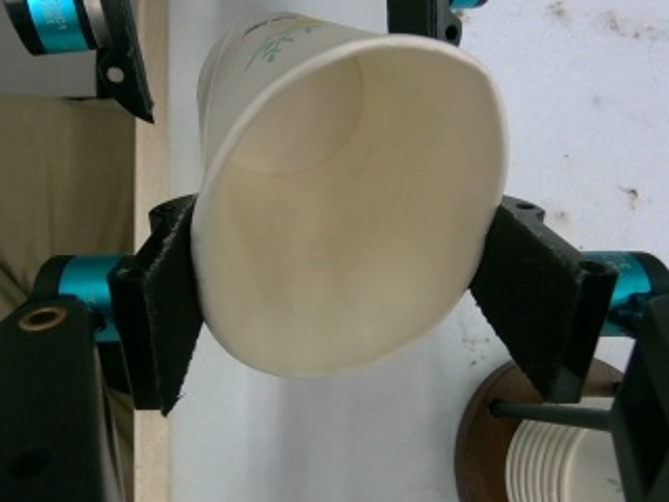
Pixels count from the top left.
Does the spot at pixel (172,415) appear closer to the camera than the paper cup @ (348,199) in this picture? nope
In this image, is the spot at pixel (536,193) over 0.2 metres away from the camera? yep
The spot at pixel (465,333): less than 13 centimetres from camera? nope
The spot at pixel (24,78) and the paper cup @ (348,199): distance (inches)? The distance is about 39.6 inches.
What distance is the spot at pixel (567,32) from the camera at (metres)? The camera is 0.299 metres from the spot at pixel (567,32).
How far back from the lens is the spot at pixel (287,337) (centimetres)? That's 10.2 centimetres.
